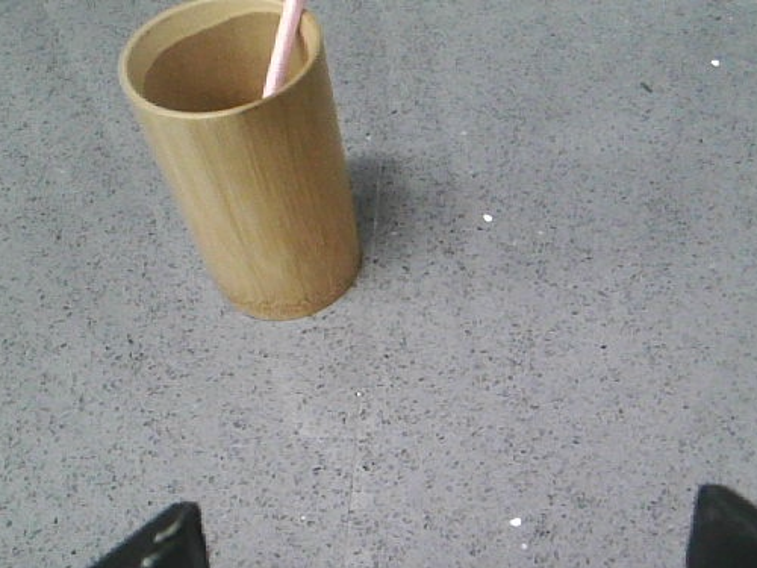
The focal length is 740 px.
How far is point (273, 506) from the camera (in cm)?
32.6
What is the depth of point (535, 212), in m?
0.424
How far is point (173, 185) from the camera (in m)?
0.319
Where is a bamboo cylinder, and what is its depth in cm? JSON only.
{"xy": [255, 170], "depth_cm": 29.8}
